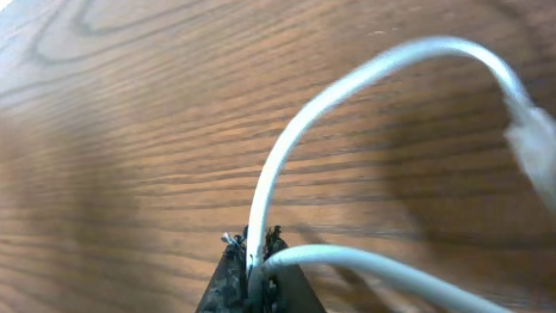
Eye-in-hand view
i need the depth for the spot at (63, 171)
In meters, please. 0.286 meters
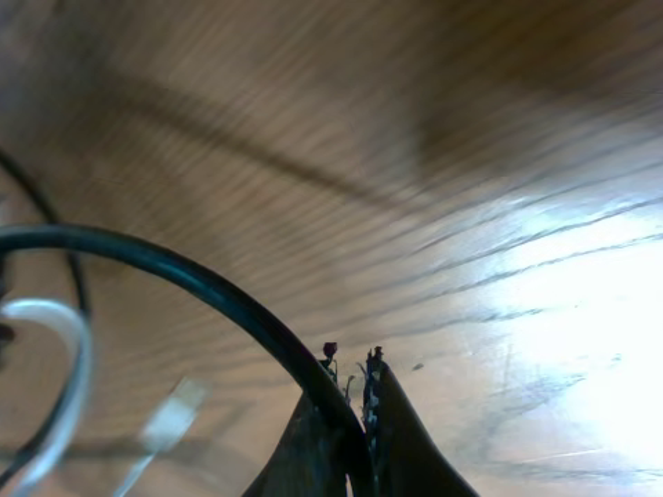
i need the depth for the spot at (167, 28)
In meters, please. 0.148 meters
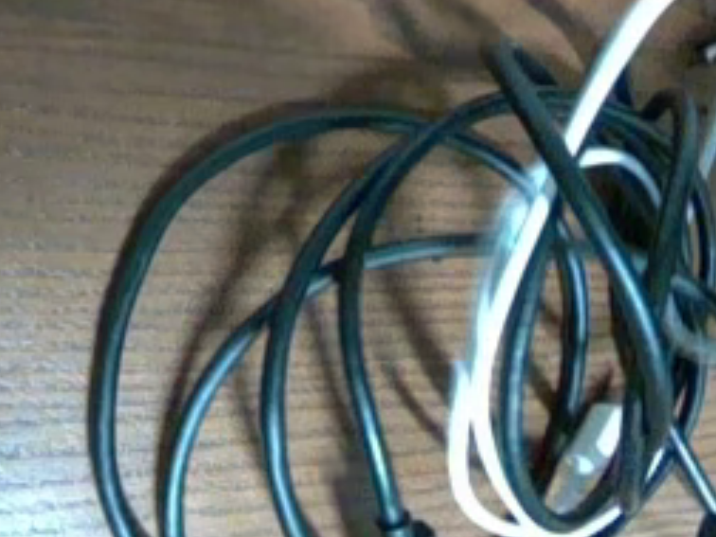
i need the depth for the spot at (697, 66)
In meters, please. 0.254 meters
